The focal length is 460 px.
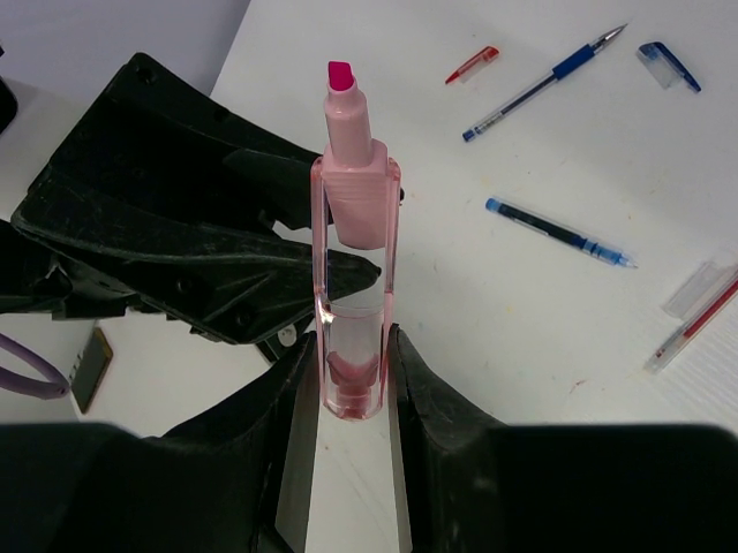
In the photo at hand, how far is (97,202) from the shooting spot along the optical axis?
0.160 m

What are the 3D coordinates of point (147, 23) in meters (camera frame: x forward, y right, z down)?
(0.553, -0.275, -0.315)

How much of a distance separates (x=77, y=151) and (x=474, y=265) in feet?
0.979

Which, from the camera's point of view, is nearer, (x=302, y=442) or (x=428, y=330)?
(x=302, y=442)

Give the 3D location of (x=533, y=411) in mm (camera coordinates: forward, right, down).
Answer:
(356, 127, 104)

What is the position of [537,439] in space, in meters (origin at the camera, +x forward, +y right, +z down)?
(0.033, 0.012, 0.012)

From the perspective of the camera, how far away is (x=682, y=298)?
0.297m

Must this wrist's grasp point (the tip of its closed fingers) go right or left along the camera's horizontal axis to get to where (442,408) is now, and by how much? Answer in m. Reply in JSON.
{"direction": "right", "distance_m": 0.018}

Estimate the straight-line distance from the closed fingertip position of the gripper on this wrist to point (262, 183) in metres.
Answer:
0.086

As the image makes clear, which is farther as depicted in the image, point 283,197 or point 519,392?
point 519,392

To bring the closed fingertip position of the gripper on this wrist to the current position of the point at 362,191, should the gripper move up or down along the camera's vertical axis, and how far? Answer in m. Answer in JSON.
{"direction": "up", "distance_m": 0.044}

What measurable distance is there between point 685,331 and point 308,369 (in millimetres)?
288

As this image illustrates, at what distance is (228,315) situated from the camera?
0.646ft

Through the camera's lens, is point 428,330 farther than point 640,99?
Yes

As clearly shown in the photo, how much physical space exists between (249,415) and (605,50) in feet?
1.200

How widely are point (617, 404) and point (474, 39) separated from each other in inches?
12.44

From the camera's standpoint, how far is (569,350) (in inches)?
13.39

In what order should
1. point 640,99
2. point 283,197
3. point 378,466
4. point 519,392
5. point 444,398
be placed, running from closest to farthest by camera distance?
point 444,398, point 283,197, point 640,99, point 519,392, point 378,466

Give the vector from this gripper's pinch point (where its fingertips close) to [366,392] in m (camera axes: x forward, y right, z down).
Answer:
(0.001, 0.004, 0.018)

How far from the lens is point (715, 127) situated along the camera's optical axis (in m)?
0.287

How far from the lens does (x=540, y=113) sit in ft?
1.167

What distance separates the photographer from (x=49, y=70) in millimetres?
525

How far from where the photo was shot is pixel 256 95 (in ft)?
1.875

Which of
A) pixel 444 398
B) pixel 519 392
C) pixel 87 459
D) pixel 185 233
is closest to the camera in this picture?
pixel 87 459

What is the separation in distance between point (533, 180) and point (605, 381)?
6.33 inches

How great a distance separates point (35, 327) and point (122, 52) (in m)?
0.517

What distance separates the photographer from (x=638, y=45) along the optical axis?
0.314m
